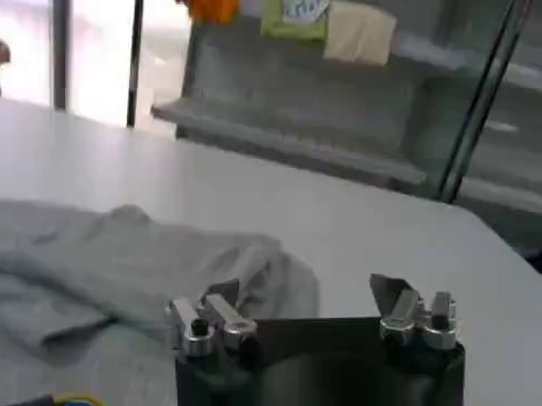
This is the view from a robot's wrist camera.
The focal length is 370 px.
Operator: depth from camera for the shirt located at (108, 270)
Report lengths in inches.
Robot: 10.6
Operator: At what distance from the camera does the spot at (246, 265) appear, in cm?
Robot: 31.2
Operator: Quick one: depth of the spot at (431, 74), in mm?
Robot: 1349
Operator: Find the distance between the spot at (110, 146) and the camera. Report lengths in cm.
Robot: 54.8
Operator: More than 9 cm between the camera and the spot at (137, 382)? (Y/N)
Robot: Y
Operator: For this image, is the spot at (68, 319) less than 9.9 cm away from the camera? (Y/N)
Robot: N
